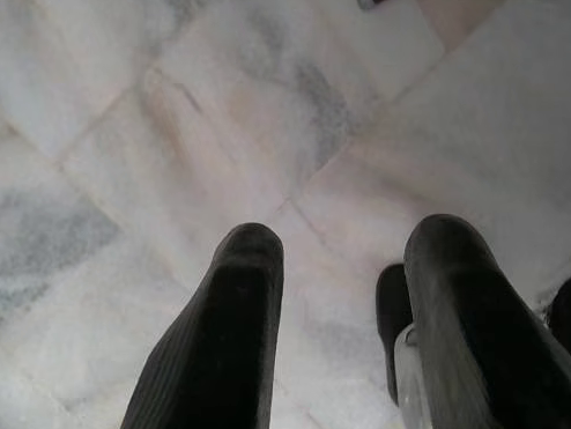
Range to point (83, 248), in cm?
68.4 centimetres
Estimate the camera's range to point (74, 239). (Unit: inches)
27.0 inches
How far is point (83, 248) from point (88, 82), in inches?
9.3 inches
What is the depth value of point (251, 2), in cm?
65.9 centimetres
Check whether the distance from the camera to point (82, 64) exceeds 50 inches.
no
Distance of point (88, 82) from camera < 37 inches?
yes
